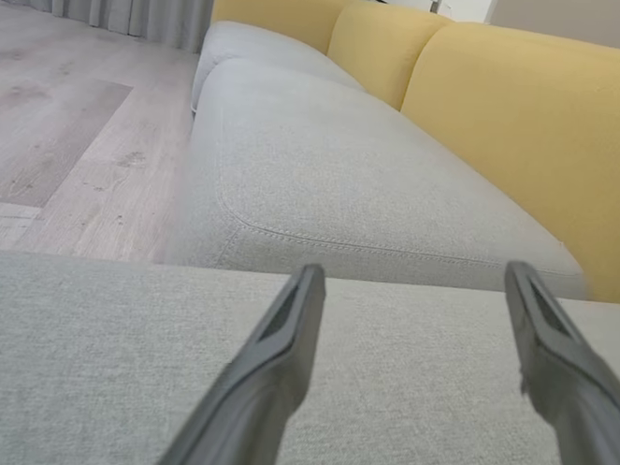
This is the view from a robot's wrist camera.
point-to-point distance the surface at [144, 102]–the surface at [291, 4] - 1.01 m.
the surface at [598, 315] distance to camera - 0.40 m.
depth reading for the surface at [538, 1] - 1.38 m.
nearer item, the surface at [341, 210] vs the surface at [29, 322] - The surface at [29, 322].
the surface at [32, 138] z distance from camera - 1.37 m.
